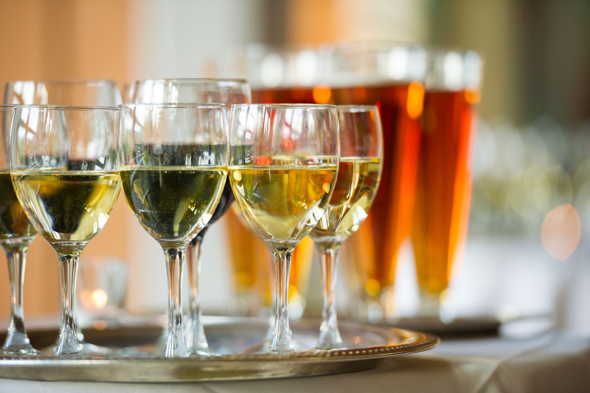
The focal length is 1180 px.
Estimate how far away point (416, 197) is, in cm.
93.6
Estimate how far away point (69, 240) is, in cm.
67.1
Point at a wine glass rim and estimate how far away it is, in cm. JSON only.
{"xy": [68, 81], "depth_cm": 77.0}
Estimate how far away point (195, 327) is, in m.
0.737
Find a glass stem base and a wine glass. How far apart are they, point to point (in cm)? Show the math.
Glass stem base: at (194, 302), depth ~ 73.6 cm
Wine glass: at (226, 199), depth ~ 73.8 cm
Gap across the image ~ 6.7 cm
Depth gap = 73.8 - 73.6 = 0.2 cm
Straight-line distance = sqrt(gap across the image**2 + depth gap**2) = sqrt(6.7**2 + 0.2**2) = 6.7 cm
